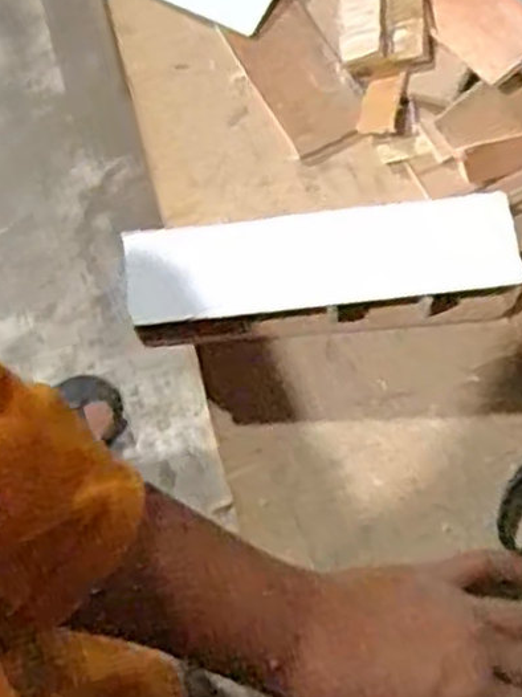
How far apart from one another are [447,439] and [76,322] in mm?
916

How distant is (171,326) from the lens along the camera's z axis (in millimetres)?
485

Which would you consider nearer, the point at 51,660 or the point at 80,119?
the point at 51,660

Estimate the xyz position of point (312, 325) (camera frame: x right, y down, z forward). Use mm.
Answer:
(28, -15, 524)

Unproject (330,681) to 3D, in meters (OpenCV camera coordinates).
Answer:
(0.029, 0.138, 0.433)

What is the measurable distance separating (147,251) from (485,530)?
22.3cm

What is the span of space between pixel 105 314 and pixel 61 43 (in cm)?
45.8

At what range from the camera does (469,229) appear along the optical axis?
477 millimetres

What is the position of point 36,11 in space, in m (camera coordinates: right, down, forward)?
(-0.370, -0.552, 1.454)

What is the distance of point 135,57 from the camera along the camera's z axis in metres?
0.576

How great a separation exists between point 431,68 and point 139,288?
230 millimetres

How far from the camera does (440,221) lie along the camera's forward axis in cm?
47.9

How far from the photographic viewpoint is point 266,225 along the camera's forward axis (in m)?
0.486

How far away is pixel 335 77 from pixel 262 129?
56 millimetres

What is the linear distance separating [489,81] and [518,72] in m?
0.021

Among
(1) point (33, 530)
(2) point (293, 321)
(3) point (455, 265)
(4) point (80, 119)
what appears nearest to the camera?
(1) point (33, 530)

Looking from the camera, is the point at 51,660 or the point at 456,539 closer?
the point at 51,660

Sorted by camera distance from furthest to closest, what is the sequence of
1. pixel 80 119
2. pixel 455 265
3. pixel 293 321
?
pixel 80 119 → pixel 293 321 → pixel 455 265

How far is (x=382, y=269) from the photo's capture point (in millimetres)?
475

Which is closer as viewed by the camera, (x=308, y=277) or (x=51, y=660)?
(x=51, y=660)

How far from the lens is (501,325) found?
522 millimetres

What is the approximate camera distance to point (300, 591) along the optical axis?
45.2 centimetres

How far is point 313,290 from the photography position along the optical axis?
47.7 cm
